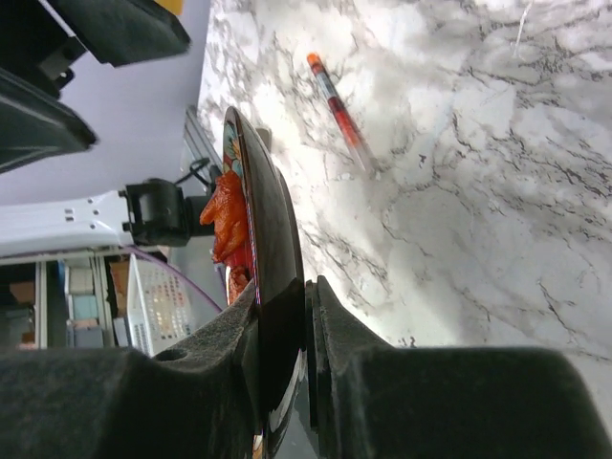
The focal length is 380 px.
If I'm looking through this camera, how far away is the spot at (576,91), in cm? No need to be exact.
Its depth is about 18 cm.
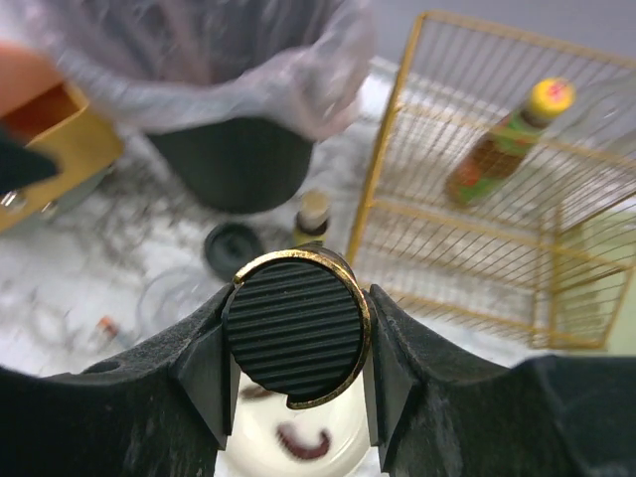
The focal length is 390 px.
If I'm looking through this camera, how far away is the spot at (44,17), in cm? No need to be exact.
Its depth is about 27 cm.
